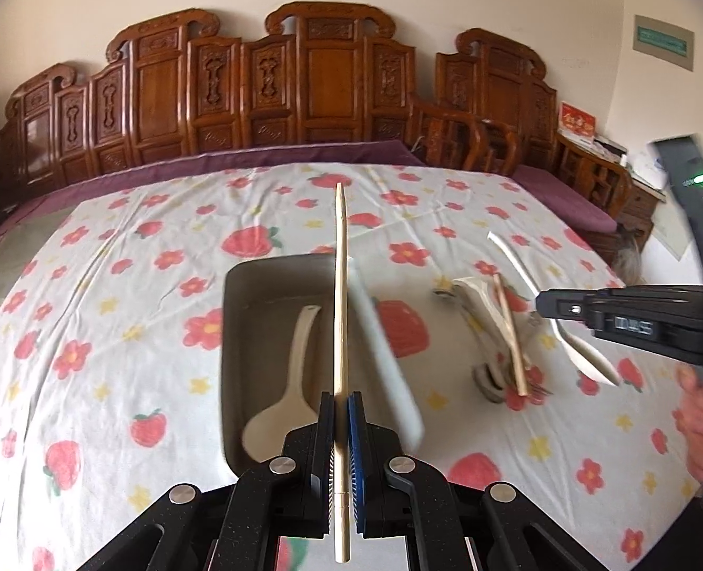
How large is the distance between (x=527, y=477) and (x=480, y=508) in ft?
0.662

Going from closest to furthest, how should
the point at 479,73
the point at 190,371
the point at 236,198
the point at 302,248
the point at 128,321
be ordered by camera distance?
the point at 190,371
the point at 128,321
the point at 302,248
the point at 236,198
the point at 479,73

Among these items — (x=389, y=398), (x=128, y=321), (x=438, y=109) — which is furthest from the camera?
(x=438, y=109)

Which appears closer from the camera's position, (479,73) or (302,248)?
(302,248)

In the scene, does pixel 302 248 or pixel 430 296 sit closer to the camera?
pixel 430 296

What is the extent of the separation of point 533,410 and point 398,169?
1.905ft

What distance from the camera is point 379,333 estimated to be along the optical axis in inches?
9.61

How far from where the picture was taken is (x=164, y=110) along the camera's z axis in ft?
3.324

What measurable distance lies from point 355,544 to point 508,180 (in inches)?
33.42

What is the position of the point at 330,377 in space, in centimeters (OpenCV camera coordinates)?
(-1.8, 7.7, 26.4)

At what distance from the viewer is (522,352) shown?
29.5 centimetres

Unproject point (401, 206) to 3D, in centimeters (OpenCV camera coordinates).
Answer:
(8.4, -13.3, 53.0)

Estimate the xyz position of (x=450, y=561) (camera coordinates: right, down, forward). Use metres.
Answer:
(0.020, 0.051, 0.042)

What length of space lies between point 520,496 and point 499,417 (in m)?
0.214

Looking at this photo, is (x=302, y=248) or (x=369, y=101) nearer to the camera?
(x=302, y=248)

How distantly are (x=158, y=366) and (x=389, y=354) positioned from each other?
211 millimetres

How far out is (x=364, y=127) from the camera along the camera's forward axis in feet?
3.989

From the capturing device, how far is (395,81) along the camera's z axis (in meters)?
1.144

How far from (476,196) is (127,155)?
52.15 inches

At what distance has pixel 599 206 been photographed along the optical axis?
43.36 inches

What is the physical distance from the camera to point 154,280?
1.141ft

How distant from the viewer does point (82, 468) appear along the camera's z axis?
0.164 metres

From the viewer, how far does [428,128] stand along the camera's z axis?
3.522 ft
